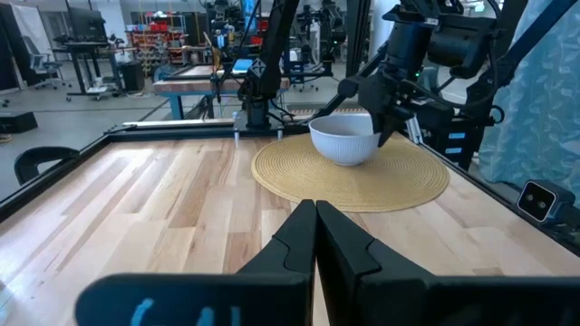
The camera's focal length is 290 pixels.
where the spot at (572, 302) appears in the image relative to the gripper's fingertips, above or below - below
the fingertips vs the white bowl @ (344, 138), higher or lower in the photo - lower
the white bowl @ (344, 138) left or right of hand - right
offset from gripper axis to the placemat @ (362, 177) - right 4.6 in; down 5.8 in
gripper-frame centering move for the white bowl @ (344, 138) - right 3.2 in; down 3.0 in
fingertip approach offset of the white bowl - 15.9 in
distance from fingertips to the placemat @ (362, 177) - 17.4 in
